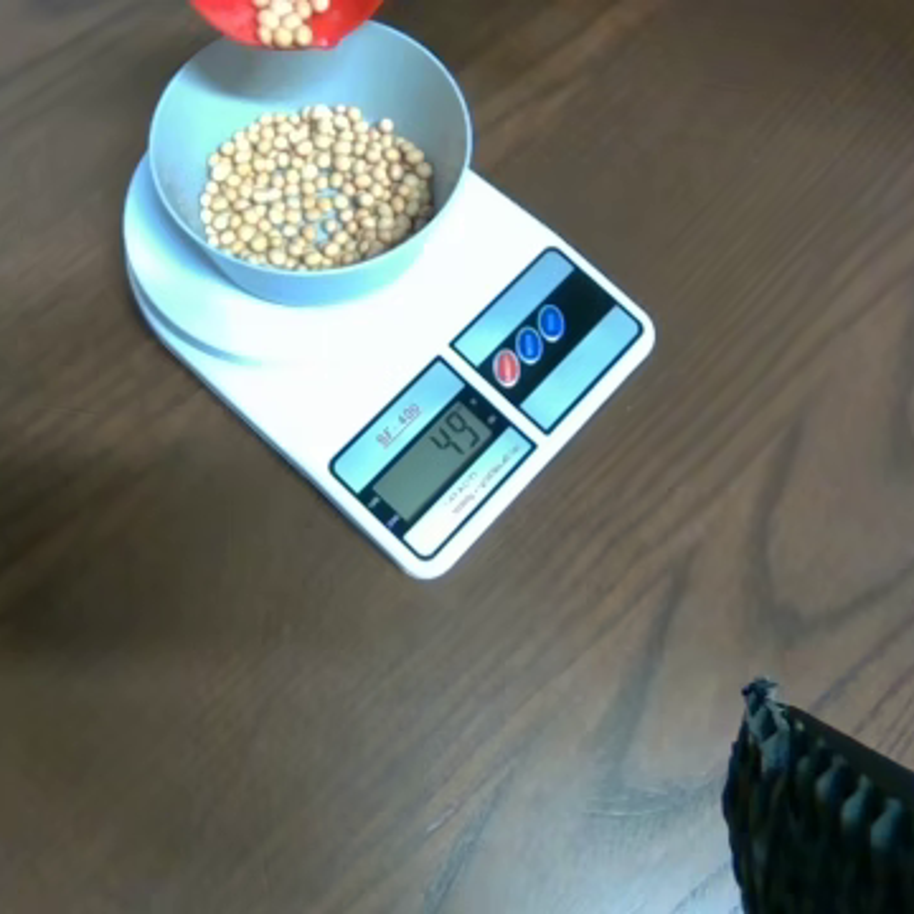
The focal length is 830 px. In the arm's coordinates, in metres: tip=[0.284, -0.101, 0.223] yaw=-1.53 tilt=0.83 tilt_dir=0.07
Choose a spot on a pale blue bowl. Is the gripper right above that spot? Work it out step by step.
Pale blue bowl: pixel (425, 107)
Going straight down, the gripper lands at: (365, 769)
Offset right in the picture: about 0.025 m
Offset up in the picture: about 0.249 m
Picture right, in the arm's axes = (cos(yaw), sin(yaw)) = (cos(-1.53), sin(-1.53)) = (0.041, -0.999)
Picture up, in the arm's axes = (-sin(yaw), cos(yaw)) = (0.999, 0.041)
Move = offset right * picture right + offset up * picture up = 0.025 * (0.041, -0.999) + 0.249 * (0.999, 0.041) = (0.250, -0.015) m
New position = tip + move = (0.284, -0.101) + (0.250, -0.015) = (0.534, -0.116) m
Distance to move = sqrt(0.250^2 + (-0.015)^2) = 0.250 m
Lined up (within 0.02 m)? 0.250 >= 0.02, so no
